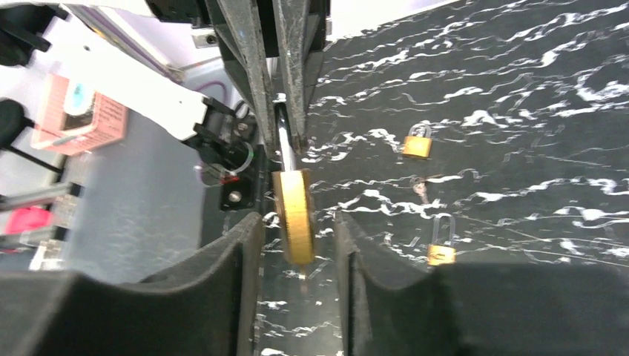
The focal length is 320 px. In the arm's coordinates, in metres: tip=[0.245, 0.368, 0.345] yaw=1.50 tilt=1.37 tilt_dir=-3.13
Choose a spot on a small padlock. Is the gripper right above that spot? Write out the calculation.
Small padlock: pixel (442, 254)
Going straight down, the gripper lands at: (298, 219)
Offset right in the image: about 0.066 m
Offset up in the image: about 0.056 m, ignoring height (the point only appears below the landing spot because of the viewpoint)
Image right, in the arm's axes = (cos(yaw), sin(yaw)) = (cos(1.50), sin(1.50)) = (0.071, 0.997)
Image up, in the arm's axes = (-sin(yaw), cos(yaw)) = (-0.997, 0.071)
Move = offset right * image right + offset up * image up = 0.066 * (0.071, 0.997) + 0.056 * (-0.997, 0.071) = (-0.051, 0.070) m
Goal = tip + move = (0.245, 0.368) + (-0.051, 0.070) = (0.194, 0.438) m
Length of the move = sqrt((-0.051)^2 + 0.070^2) = 0.087 m
Lined up (within 0.02 m)? 0.087 >= 0.02, so no
